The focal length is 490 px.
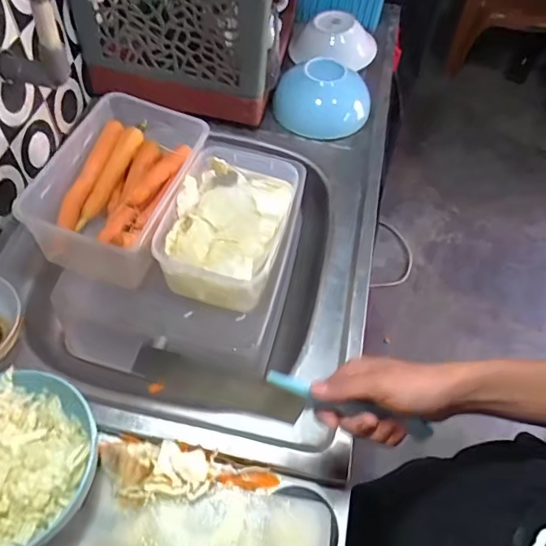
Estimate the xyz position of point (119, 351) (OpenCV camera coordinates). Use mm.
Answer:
(-193, 99, 618)

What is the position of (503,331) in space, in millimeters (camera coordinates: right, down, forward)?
(747, 188, 1593)

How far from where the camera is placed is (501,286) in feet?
5.473

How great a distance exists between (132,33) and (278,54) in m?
0.225

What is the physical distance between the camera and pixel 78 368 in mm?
668

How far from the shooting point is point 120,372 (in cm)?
66.8

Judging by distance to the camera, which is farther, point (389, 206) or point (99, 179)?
point (389, 206)

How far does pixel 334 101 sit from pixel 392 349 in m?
0.876

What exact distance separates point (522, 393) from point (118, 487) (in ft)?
1.298

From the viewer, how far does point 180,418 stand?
55.1cm

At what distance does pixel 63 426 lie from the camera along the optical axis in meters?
0.490

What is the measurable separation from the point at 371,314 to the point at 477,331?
366 mm

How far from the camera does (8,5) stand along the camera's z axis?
57.0cm

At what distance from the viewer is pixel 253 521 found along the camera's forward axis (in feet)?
1.641

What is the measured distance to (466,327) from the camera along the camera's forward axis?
157.6 centimetres

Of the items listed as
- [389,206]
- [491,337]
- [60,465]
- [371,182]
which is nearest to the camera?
[60,465]

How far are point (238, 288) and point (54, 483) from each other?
259mm

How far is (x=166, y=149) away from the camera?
0.640m

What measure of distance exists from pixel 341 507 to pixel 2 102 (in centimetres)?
61.7

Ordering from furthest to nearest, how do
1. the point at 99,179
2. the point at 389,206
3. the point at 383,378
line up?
the point at 389,206
the point at 99,179
the point at 383,378

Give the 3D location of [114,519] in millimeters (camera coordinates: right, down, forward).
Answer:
(-160, 248, 494)

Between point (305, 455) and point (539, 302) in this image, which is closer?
point (305, 455)
